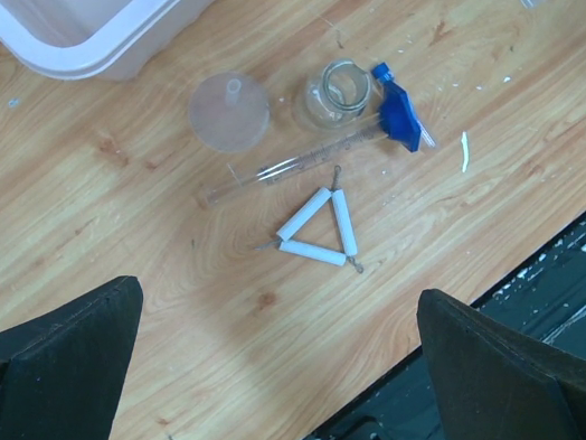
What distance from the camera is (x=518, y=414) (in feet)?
0.282

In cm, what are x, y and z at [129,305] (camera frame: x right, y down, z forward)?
(-4.7, 2.4, 13.7)

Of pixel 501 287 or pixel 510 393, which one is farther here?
pixel 501 287

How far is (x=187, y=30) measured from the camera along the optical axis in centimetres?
37.5

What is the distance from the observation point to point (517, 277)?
1.410ft

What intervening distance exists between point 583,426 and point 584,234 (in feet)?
1.407

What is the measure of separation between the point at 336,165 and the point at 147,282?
0.589 ft

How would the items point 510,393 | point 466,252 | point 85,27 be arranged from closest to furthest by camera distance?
point 510,393
point 85,27
point 466,252

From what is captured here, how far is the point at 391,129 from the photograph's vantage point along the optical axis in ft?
1.216

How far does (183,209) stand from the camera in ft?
1.253

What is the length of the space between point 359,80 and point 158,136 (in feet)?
0.528

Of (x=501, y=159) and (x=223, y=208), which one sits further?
(x=501, y=159)

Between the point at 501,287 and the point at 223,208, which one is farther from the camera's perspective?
the point at 501,287

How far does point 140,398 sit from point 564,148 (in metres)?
0.419

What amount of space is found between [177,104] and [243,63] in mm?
61

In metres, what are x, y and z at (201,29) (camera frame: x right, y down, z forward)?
(-0.071, -0.148, 0.377)

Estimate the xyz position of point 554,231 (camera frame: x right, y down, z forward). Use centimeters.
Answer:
(23.1, 1.0, 43.1)

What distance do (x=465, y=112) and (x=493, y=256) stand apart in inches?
4.99

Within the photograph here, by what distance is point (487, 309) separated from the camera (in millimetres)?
427

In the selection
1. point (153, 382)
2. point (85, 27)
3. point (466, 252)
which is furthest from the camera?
point (466, 252)

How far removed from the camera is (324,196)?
1.279 ft

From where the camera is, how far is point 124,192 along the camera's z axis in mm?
374

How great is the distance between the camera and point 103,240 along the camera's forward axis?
37.4 centimetres
